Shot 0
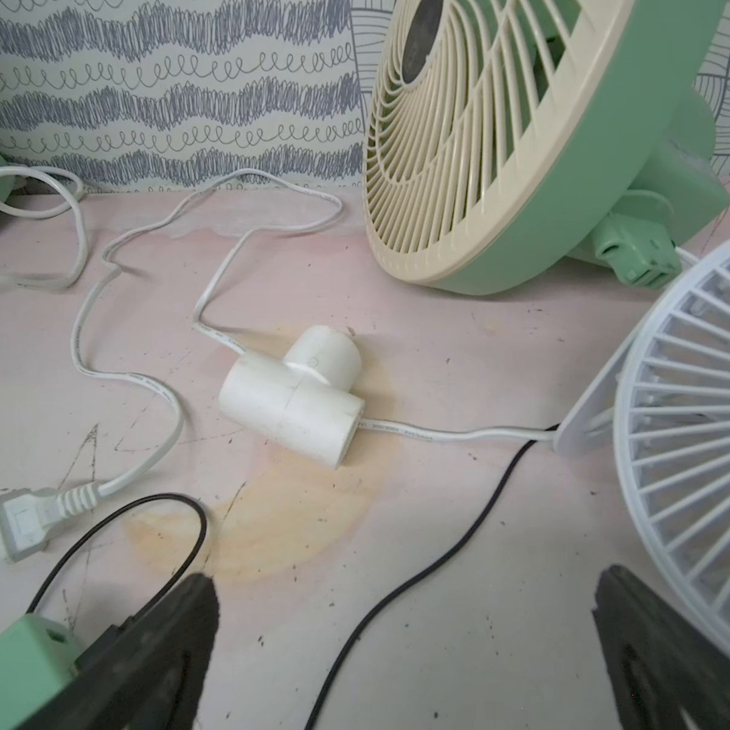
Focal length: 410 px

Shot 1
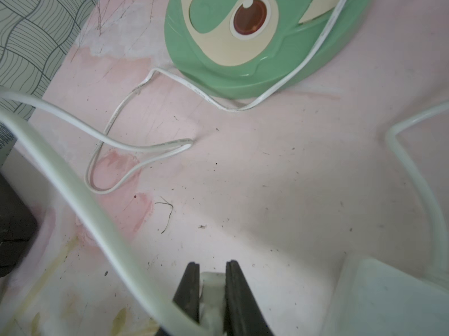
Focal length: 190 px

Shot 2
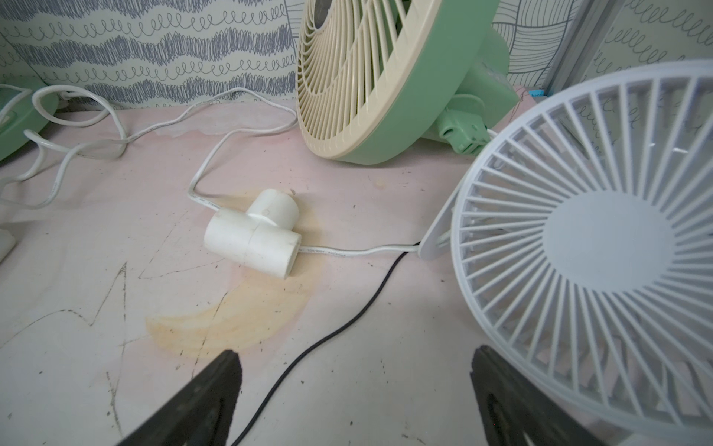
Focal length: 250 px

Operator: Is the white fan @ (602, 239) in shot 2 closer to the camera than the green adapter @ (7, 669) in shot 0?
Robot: Yes.
